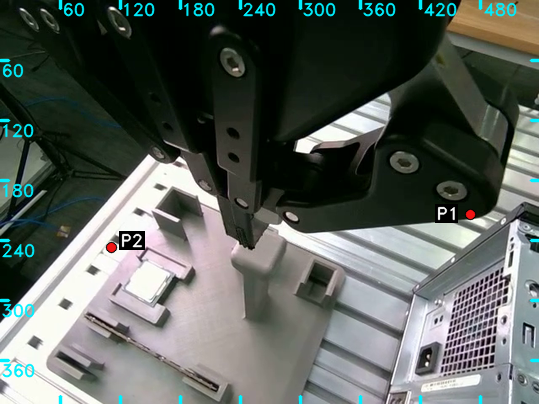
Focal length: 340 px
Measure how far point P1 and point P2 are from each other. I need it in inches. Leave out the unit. 14.4
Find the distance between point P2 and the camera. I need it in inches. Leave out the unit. 14.4
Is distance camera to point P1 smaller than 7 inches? Yes.
